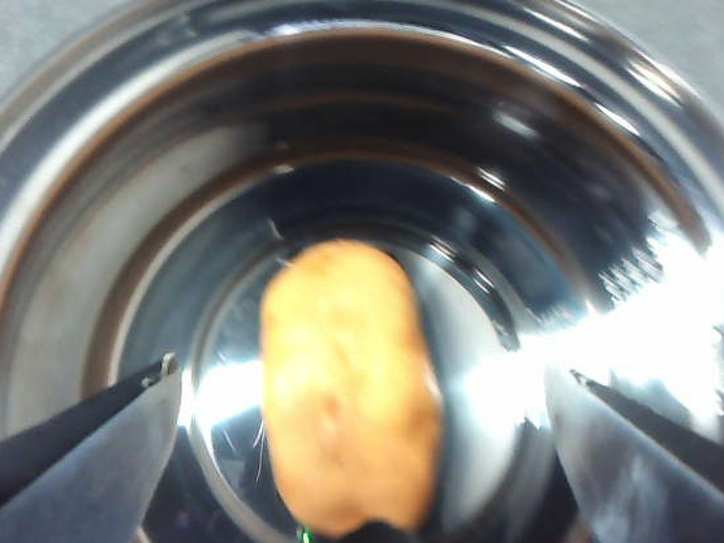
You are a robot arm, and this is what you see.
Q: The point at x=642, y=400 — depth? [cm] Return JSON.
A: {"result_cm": 20.4}
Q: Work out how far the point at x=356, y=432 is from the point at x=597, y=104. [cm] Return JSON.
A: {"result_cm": 12.5}
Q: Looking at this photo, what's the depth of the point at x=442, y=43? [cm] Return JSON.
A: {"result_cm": 18.7}
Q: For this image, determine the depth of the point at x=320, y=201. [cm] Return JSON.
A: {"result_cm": 24.9}
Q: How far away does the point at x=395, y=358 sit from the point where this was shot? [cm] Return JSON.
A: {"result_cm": 18.0}
